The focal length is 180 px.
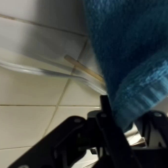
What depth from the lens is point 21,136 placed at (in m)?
0.288

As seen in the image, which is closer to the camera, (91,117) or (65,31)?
(91,117)

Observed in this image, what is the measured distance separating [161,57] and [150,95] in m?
0.023

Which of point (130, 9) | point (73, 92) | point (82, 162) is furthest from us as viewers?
point (82, 162)

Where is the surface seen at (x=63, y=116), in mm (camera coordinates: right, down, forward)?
(-31, 50, 280)

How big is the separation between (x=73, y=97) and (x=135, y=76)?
0.150 metres

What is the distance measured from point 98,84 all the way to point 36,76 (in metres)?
0.084

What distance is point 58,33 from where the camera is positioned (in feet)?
0.563

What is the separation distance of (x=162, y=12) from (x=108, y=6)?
38 millimetres

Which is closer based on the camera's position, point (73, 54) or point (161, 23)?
point (161, 23)

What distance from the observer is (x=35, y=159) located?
0.284 feet

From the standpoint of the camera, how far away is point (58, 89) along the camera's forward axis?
0.231 meters

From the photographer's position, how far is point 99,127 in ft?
0.372

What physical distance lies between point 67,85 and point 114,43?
108mm

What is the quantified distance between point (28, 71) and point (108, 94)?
9.1 cm

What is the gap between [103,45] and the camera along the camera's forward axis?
14.0 cm

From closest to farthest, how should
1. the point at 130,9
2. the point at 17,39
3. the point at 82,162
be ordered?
the point at 130,9
the point at 17,39
the point at 82,162

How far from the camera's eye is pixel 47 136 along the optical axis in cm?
10.4

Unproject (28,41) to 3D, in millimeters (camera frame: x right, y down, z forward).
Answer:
(-51, -39, 169)

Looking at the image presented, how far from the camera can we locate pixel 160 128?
10.2 cm

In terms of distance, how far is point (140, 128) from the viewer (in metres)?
0.141

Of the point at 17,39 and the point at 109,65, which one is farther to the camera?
the point at 17,39

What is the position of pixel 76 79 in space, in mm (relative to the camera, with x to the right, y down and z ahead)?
(-9, -6, 224)
